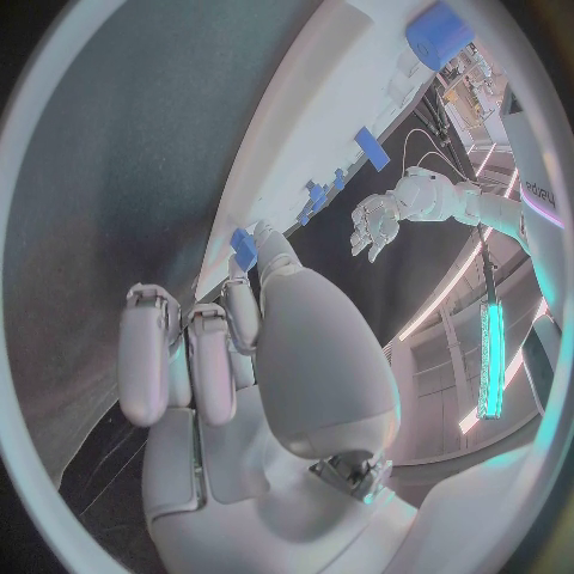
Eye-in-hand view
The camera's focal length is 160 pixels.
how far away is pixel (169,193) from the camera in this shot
~5.4 cm

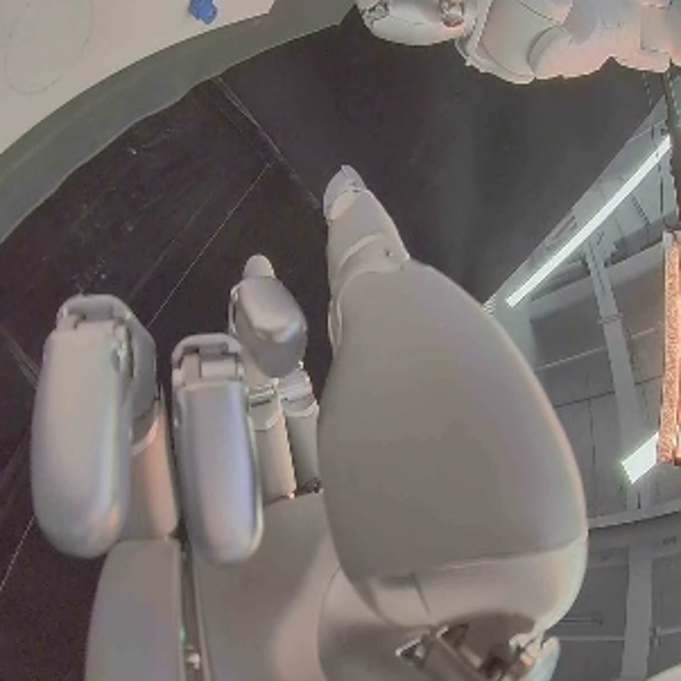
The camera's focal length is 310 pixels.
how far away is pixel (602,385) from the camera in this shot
~211.8 cm

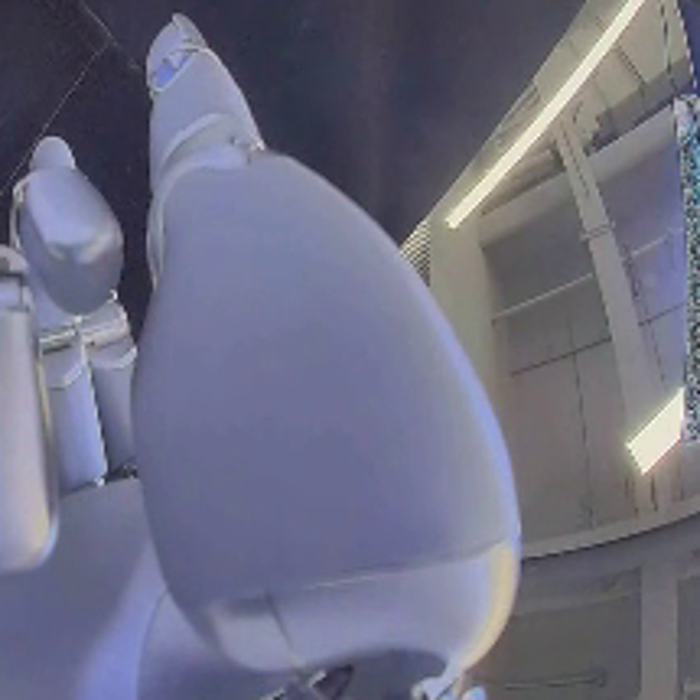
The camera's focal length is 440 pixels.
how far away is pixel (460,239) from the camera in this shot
~278.5 cm

